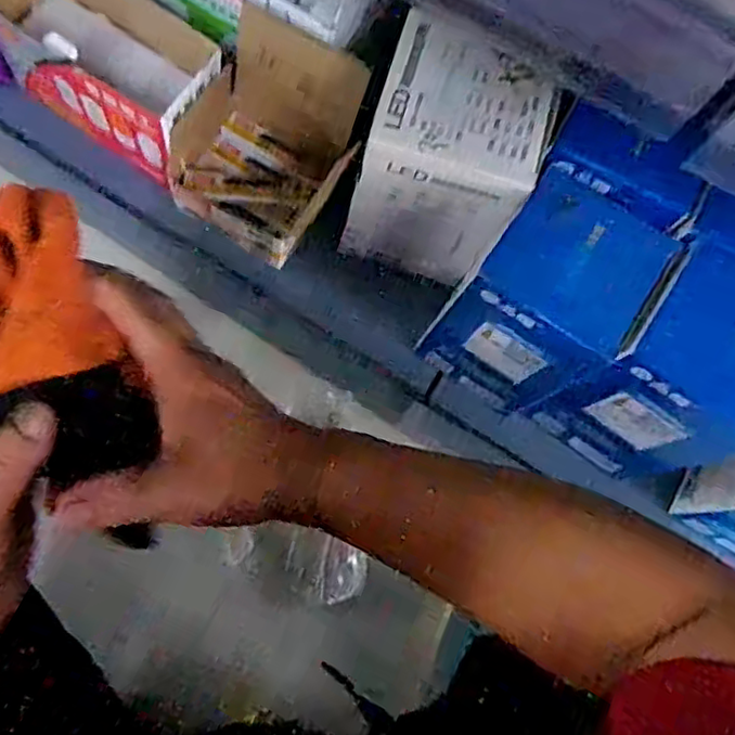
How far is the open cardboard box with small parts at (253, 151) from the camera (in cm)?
61.8
